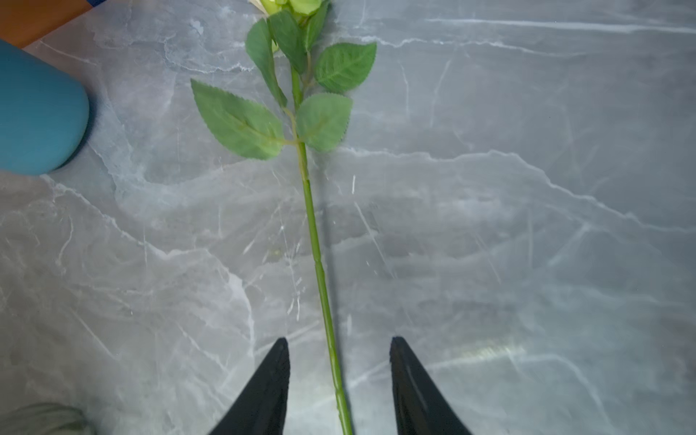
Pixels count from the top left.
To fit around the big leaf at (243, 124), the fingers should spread 3.0 centimetres.
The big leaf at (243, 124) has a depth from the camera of 14.2 centimetres.
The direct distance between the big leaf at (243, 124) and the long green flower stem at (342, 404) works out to 16.1 centimetres.
